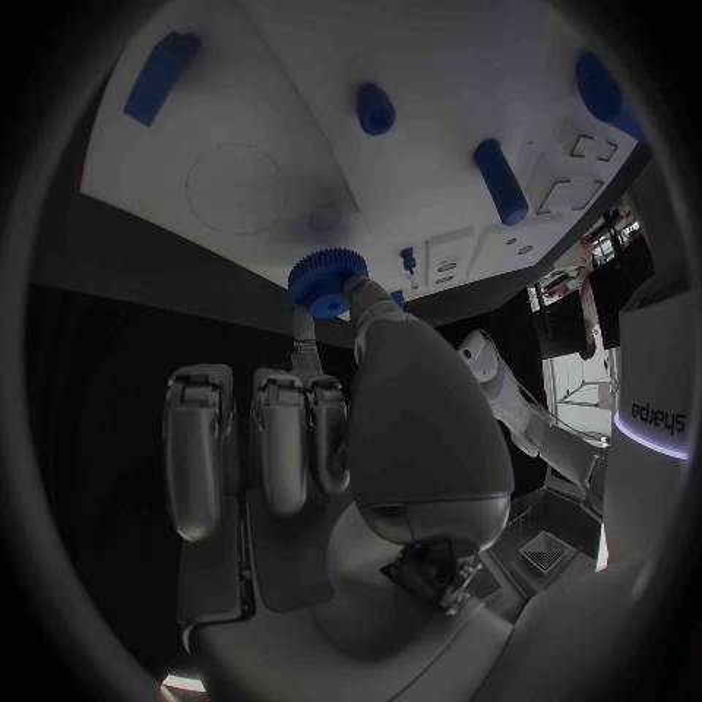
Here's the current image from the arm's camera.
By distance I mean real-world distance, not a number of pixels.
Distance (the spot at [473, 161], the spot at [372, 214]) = 7.1 centimetres
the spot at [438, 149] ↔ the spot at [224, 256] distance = 16.3 centimetres
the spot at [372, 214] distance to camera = 12.1 centimetres
